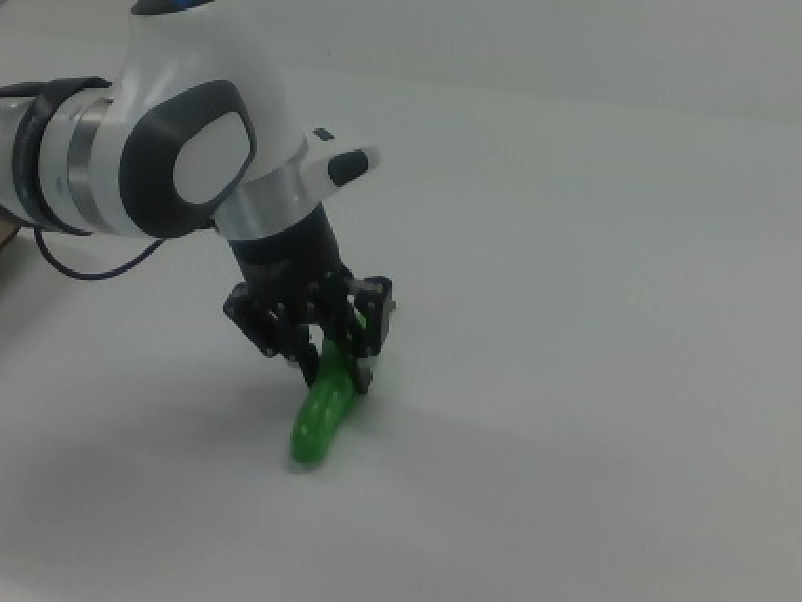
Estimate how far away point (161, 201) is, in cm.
78.1
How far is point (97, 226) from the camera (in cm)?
80.9
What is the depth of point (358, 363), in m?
0.991
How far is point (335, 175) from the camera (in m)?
0.912
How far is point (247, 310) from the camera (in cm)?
99.1
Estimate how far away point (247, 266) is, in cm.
92.3
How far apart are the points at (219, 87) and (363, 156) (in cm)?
14.1
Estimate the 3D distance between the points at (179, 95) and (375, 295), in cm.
23.6
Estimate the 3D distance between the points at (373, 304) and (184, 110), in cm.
23.5
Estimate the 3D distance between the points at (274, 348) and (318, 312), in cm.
7.0
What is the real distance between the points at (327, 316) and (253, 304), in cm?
6.7
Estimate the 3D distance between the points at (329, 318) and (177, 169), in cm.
23.0
